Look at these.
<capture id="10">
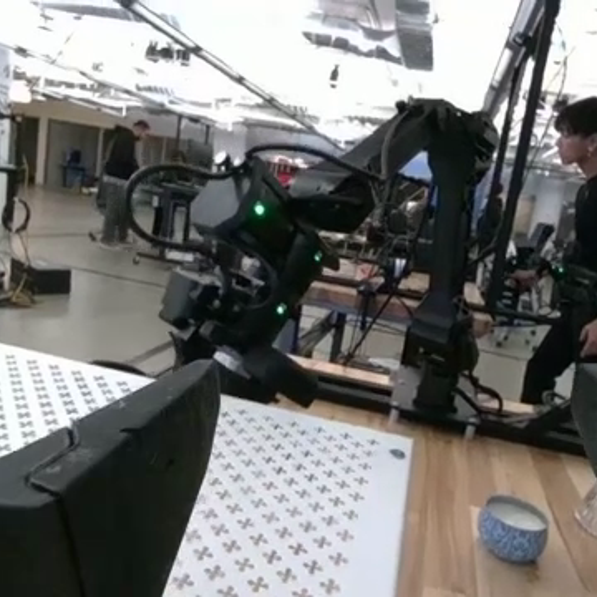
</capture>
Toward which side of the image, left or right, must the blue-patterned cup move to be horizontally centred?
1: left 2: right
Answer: 1
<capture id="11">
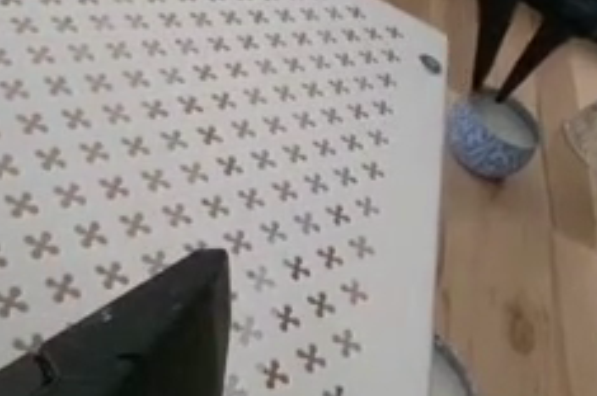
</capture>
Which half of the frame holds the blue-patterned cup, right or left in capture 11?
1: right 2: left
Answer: 1
